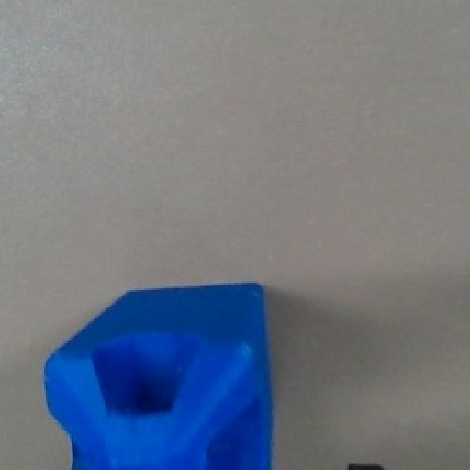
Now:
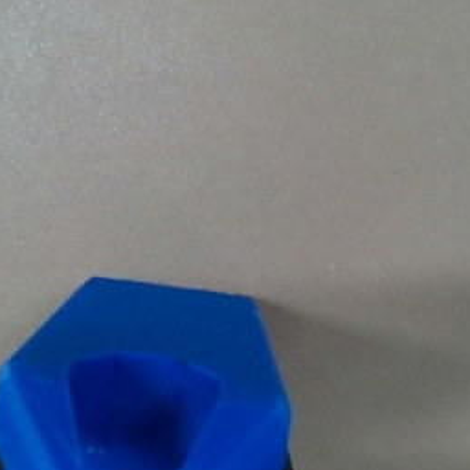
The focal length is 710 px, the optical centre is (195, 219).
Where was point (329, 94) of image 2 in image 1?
[259, 115]
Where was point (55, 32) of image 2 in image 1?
[31, 73]
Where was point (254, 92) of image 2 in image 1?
[198, 116]
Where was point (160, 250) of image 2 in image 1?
[128, 250]
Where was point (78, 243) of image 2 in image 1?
[59, 247]
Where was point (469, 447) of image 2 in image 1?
[388, 396]
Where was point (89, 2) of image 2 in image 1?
[58, 47]
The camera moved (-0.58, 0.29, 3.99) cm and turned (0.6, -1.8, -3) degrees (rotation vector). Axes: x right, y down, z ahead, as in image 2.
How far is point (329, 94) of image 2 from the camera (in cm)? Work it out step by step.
Match in image 1: (259, 115)
Lens distortion: small
With the camera's turn undone = (259, 115) rotated by (-0.6, 1.8, 3) degrees = (287, 126)
Disparity in x = 287 - 329 = -42 px
Pixels from centre = 287 - 195 = 92 px
Depth = (focal length × move right - pixels from centre × move ahead) / disparity = (710 × (-0.58) - 92 × 3.99) / (-42) = (-411.8 - 367.08) / (-42) = -778.88 / (-42) = 18.5 cm
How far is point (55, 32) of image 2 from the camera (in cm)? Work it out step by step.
Match in image 1: (31, 73)
Lens distortion: small
With the camera's turn undone = (31, 73) rotated by (-0.6, 1.8, 3) degrees = (62, 74)
Disparity in y = 74 - 32 = 42 px
Pixels from centre = 74 - 219 = -145 px
Depth = (focal length × move down - pixels from centre × move ahead) / disparity = (710 × 0.29 - (-145) × 3.99) / 42 = (205.9 - (-578.55)) / 42 = 784.45 / 42 = 18.7 cm
